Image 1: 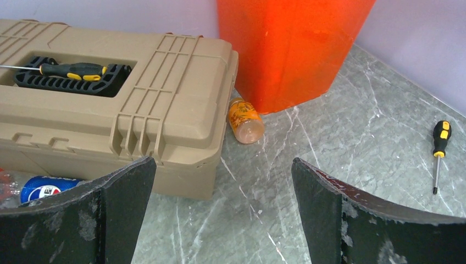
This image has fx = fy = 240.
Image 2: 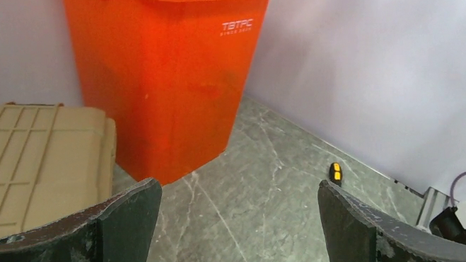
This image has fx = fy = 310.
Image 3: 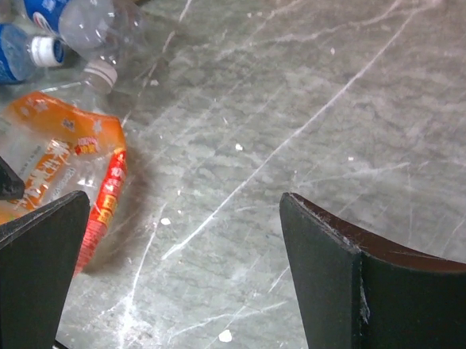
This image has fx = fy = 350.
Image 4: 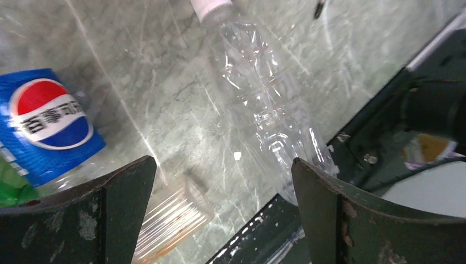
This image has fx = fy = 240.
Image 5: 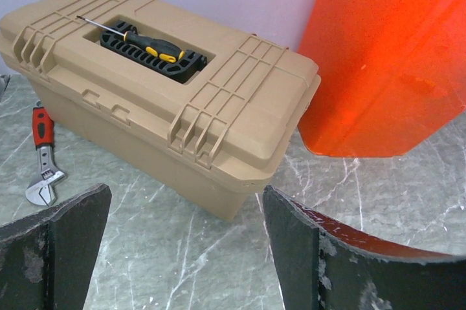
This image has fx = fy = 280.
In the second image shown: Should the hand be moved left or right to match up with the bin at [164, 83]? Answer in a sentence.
To grasp the bin at [164, 83], the jaws have to slide left.
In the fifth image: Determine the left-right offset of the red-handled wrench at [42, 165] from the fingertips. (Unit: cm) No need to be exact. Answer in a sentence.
The lateral move that lines the hand up with the red-handled wrench at [42, 165] is 27 centimeters left.
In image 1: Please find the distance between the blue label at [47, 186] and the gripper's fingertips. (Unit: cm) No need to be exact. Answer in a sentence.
The gap between the jaw tips and the blue label at [47, 186] is about 39 centimeters.
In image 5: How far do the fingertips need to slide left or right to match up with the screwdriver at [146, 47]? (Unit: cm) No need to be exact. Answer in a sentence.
The left/right displacement of the screwdriver at [146, 47] relative to the tool tip is 7 centimeters left.
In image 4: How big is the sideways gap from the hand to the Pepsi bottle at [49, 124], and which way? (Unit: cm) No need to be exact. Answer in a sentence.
To be in line with the Pepsi bottle at [49, 124], the fingertips should slide 12 centimeters left.
